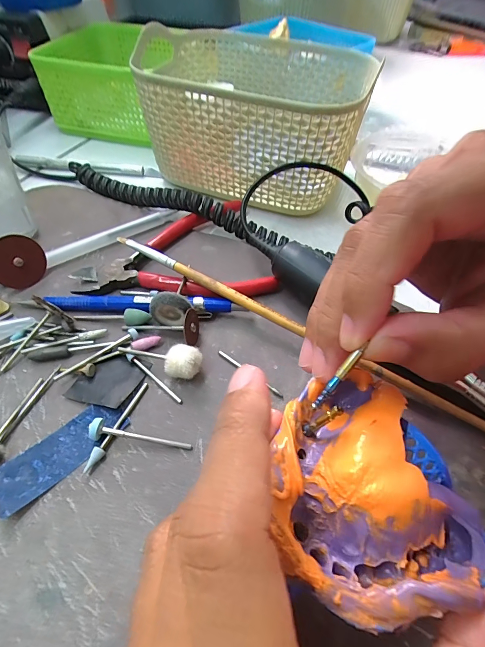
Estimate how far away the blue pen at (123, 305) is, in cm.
20.3
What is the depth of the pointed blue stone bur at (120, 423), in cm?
16.4
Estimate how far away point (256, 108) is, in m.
0.233
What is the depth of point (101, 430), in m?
0.155
